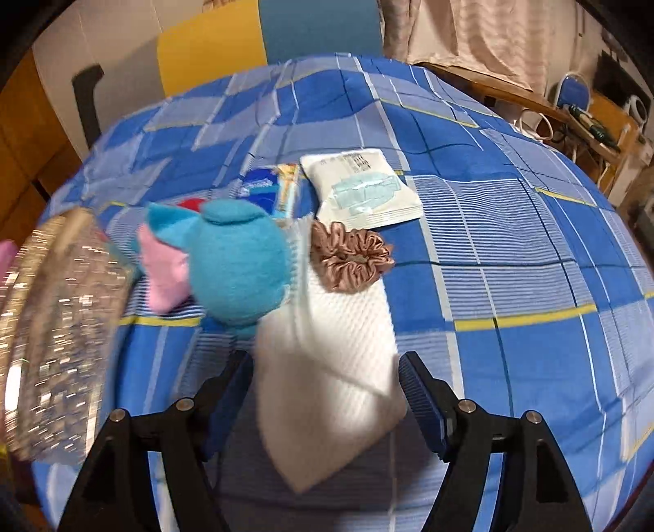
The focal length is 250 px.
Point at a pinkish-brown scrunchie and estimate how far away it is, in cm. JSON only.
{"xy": [352, 256], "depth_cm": 14.2}
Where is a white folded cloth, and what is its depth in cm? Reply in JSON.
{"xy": [331, 368], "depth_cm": 12.5}
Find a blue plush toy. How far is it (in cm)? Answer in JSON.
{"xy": [237, 262], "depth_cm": 11.3}
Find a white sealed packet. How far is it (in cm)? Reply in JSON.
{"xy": [364, 188], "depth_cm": 17.2}
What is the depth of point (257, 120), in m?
0.367
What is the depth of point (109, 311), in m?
0.128
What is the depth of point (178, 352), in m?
0.146
